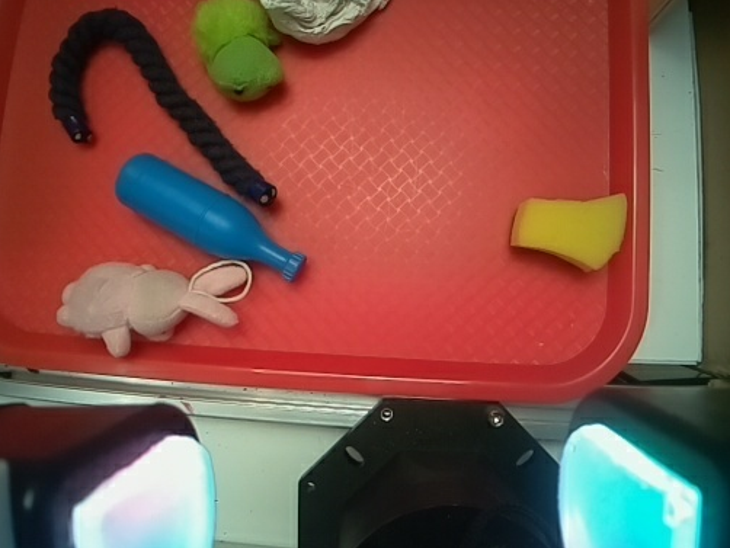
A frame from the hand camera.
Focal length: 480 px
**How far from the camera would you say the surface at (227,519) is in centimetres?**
27.7

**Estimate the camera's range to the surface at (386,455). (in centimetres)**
26.0

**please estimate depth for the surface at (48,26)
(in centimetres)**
28.7

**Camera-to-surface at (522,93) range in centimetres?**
27.8

